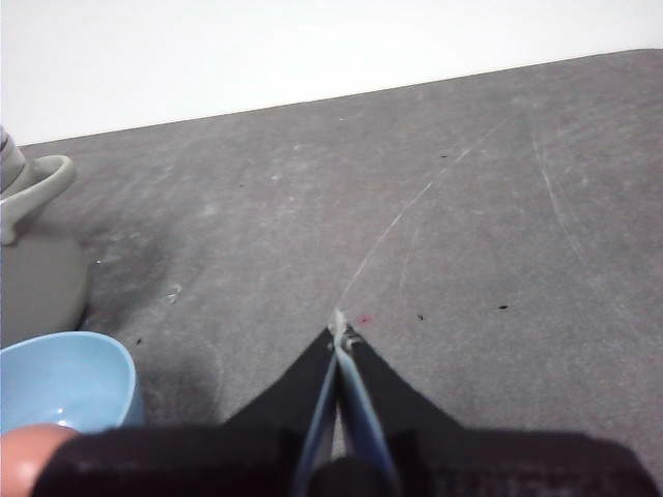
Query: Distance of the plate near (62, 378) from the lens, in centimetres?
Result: 26.3
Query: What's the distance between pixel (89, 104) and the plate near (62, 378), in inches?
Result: 24.6
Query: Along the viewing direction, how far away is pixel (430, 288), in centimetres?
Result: 32.9
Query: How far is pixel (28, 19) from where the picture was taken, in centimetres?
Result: 68.1
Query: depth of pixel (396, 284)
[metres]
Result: 0.340
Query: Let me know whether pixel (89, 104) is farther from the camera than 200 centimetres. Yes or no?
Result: No.
